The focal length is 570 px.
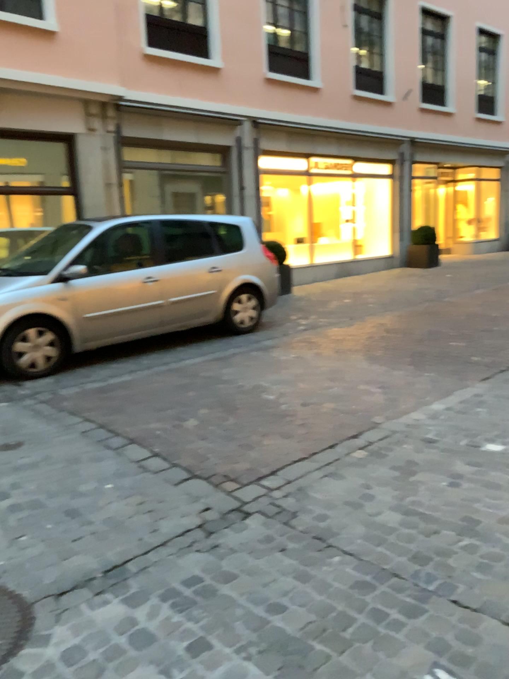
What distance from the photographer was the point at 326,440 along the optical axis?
3.70m

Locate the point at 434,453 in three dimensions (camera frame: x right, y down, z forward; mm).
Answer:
(1076, 720, 3363)

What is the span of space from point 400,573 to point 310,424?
179 centimetres

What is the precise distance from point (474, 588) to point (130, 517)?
1.60m

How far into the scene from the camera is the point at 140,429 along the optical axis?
3.99 meters

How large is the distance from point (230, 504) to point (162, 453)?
810mm

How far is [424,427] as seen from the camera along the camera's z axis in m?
3.82

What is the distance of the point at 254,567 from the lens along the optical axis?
233 cm

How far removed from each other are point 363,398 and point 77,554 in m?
2.60

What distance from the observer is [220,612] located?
206 centimetres

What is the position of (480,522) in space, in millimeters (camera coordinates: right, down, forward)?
(1013, 852, 2537)

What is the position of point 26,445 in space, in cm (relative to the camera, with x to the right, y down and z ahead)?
(-151, 76, 378)

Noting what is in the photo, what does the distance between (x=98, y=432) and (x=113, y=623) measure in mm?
2046

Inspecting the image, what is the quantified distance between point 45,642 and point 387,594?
124 cm

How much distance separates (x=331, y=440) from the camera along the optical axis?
369cm

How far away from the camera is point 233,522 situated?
8.95 ft

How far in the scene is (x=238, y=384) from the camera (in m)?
4.90

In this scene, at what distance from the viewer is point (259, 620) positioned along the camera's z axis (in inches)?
78.7
